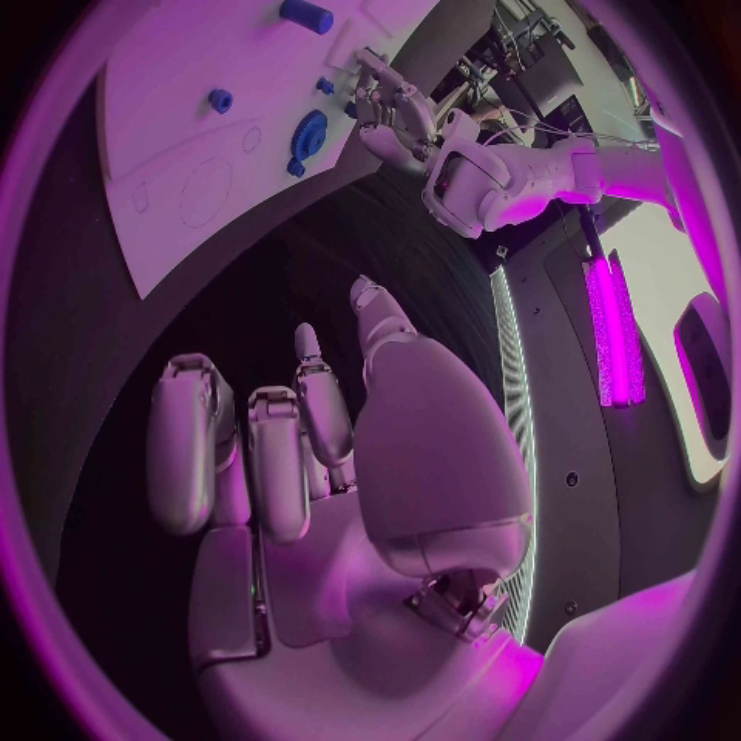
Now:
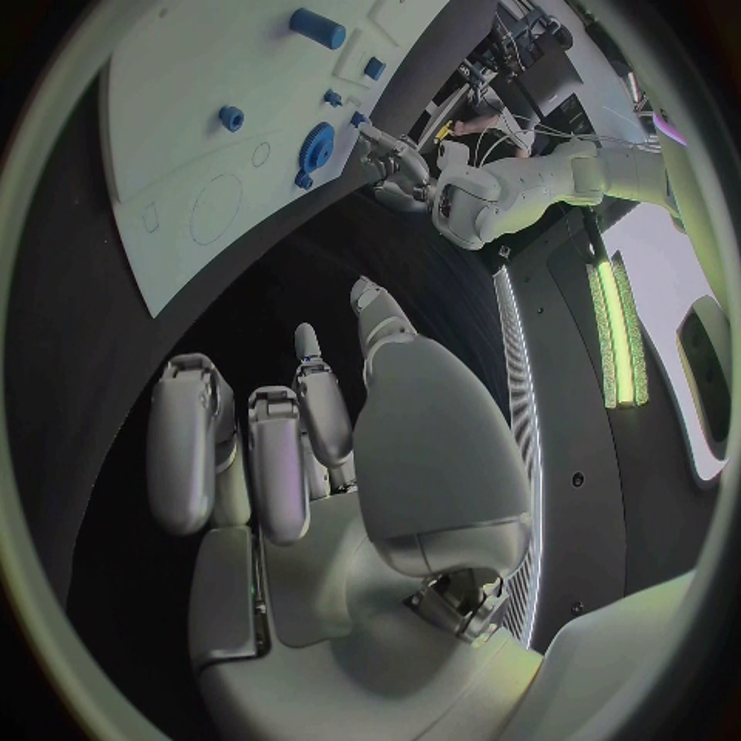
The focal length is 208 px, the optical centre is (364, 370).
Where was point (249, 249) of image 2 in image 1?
[240, 236]
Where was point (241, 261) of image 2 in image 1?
[232, 248]
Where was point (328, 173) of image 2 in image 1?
[321, 163]
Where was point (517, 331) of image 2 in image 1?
[513, 332]
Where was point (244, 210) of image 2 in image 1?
[235, 195]
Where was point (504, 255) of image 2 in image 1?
[501, 255]
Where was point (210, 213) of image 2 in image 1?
[200, 196]
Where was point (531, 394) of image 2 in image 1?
[527, 396]
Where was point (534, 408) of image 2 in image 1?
[530, 411]
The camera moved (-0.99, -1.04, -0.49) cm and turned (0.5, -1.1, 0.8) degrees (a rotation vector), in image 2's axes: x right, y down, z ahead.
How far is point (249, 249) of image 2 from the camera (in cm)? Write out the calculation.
Same point in image 1: (240, 236)
Lens distortion: too large to triangulate
Estimated depth ≈ 27.5 cm
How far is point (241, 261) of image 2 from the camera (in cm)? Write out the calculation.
Same point in image 1: (232, 248)
Lens distortion: too large to triangulate
Estimated depth ≈ 27.2 cm
